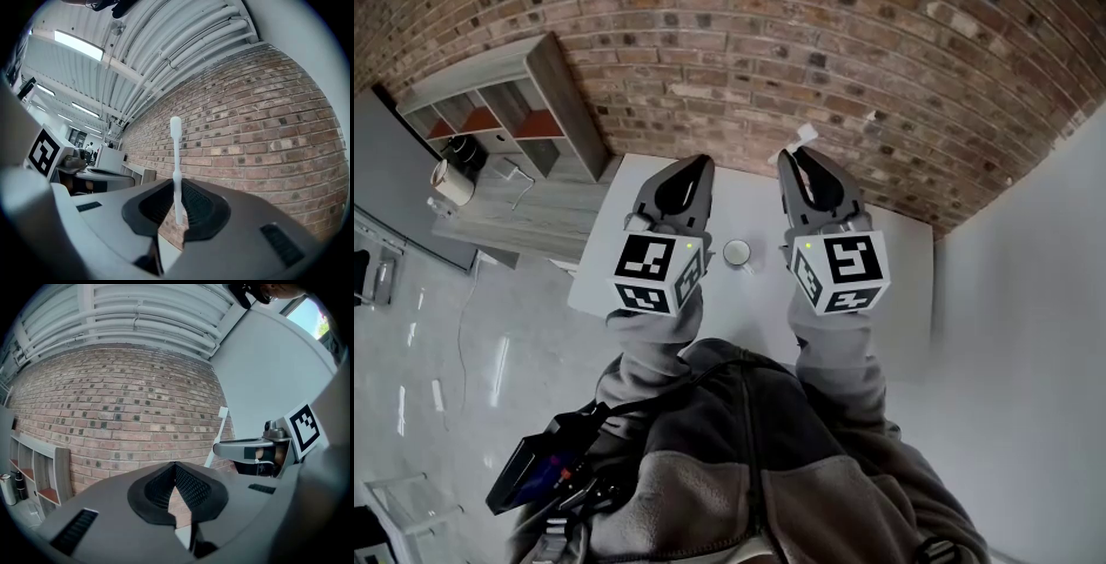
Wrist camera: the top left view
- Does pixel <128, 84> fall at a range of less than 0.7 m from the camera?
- No
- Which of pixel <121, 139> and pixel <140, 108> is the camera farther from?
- Pixel <121, 139>
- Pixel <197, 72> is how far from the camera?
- About 0.86 m
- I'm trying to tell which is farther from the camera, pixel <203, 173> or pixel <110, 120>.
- Pixel <110, 120>
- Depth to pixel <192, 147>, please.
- About 0.57 m
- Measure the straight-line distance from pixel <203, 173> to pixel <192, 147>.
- About 0.19 m
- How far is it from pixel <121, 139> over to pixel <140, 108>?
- About 1.54 m
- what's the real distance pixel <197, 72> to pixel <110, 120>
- About 3.41 m
